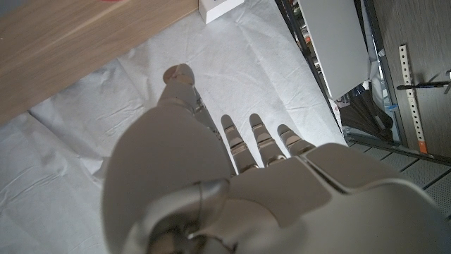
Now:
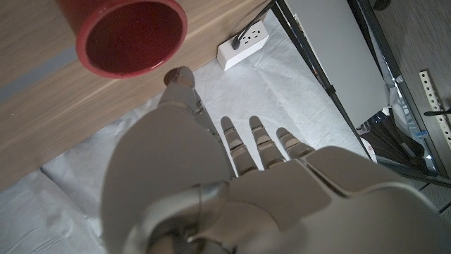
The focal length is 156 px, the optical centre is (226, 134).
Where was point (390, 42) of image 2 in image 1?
[378, 14]
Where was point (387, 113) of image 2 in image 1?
[367, 87]
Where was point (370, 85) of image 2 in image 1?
[354, 58]
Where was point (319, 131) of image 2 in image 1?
[292, 90]
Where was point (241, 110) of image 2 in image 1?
[222, 65]
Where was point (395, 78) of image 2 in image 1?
[378, 52]
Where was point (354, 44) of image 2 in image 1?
[344, 14]
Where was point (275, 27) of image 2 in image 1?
out of view
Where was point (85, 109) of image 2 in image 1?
[69, 46]
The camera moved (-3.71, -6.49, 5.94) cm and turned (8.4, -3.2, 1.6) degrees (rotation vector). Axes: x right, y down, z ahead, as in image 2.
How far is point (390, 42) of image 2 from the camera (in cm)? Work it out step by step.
In image 1: (378, 14)
Lens distortion: small, but non-square pixels can throw off triangulation
Depth by eye ≈ 124.2 cm
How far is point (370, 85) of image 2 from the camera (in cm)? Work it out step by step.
In image 1: (354, 58)
Lens distortion: small, but non-square pixels can throw off triangulation
Depth by eye ≈ 135.5 cm
